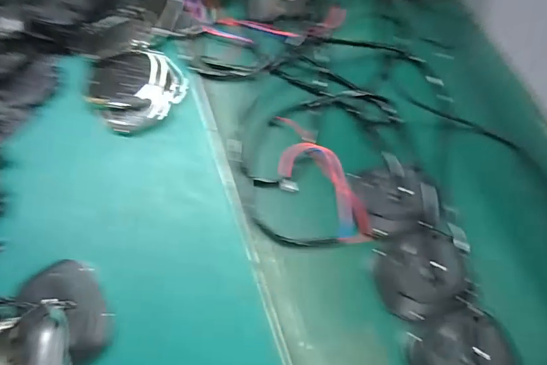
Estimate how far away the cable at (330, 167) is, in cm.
61.4
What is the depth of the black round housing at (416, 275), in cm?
54.7
